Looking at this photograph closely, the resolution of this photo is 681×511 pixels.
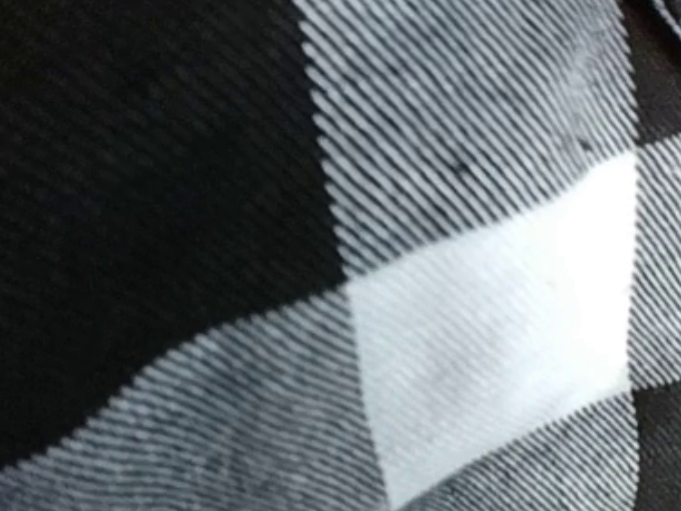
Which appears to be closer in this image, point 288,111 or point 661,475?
point 288,111

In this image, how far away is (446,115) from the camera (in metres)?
0.064

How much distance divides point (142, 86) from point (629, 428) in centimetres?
8.1

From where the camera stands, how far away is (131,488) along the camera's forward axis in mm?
62

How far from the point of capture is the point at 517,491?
82 millimetres

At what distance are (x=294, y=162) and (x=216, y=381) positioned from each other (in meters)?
0.024

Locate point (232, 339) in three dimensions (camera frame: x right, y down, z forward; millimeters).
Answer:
(-11, 8, 62)

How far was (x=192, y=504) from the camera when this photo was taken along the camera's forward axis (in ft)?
0.214

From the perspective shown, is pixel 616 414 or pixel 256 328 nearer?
pixel 256 328

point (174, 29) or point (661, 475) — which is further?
point (661, 475)

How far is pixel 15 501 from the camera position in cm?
5.9

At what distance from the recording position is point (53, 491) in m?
0.060

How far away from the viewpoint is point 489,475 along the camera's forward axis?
8.0 centimetres

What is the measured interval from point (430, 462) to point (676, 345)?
0.043m

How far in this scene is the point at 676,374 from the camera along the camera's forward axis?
3.40 inches

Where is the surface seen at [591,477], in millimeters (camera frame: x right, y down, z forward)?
(39, 33, 85)

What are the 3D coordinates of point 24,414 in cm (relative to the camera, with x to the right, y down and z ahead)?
(-3.2, 1.6, 5.6)

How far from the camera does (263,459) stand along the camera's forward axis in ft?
0.218

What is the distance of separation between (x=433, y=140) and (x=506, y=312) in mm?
22

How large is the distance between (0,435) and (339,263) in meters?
0.040
